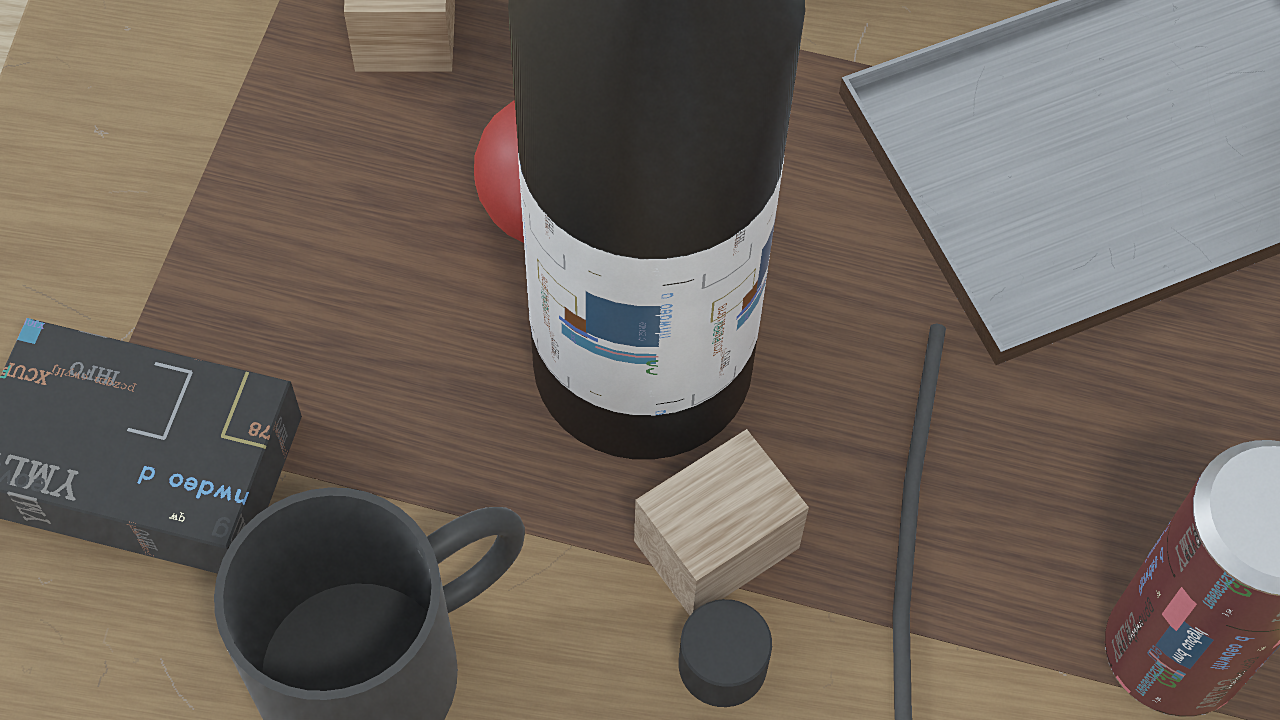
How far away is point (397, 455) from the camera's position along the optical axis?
0.772 metres

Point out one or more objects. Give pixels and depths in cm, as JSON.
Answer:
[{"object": "block", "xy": [719, 522], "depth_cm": 71.8}, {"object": "can", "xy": [1205, 591], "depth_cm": 63.5}]

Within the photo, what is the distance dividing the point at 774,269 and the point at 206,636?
269mm

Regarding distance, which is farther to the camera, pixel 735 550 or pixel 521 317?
pixel 521 317

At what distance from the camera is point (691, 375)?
0.715 m

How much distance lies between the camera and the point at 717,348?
70.6 cm

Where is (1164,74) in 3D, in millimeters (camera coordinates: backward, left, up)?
(-857, -227, 123)

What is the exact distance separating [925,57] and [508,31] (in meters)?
0.181

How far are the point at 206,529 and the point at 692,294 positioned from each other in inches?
8.02

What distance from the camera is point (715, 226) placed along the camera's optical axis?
24.66 inches

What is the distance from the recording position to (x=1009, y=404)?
78.7cm

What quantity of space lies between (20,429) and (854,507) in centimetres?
31.6

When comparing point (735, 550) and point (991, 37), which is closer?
point (735, 550)

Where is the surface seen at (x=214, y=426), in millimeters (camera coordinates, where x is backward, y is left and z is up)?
(-741, 159, -25)

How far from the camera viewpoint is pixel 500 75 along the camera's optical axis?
855 mm

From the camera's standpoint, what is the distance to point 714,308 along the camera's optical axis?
677mm

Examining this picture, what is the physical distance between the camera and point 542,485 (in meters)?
0.767

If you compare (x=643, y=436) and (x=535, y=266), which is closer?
(x=535, y=266)
